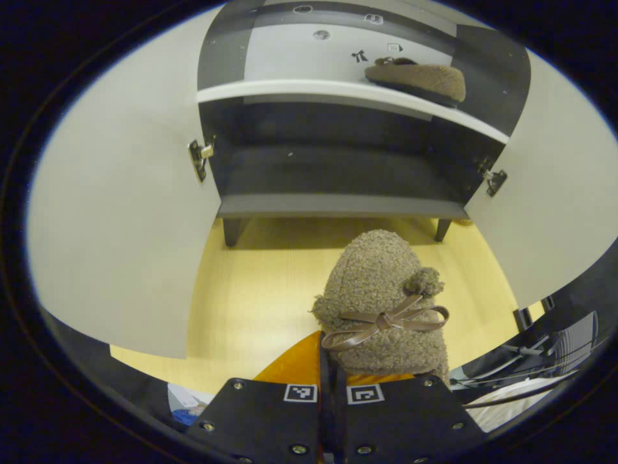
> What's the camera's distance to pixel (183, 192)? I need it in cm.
Maybe 20.0 cm.
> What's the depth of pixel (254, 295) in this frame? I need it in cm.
33.3 cm, roughly.
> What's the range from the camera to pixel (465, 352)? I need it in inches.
Depth: 9.6 in.
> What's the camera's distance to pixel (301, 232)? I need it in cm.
43.0 cm.
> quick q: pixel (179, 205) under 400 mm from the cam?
yes
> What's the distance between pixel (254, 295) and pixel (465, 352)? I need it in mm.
Best guess: 429 mm.
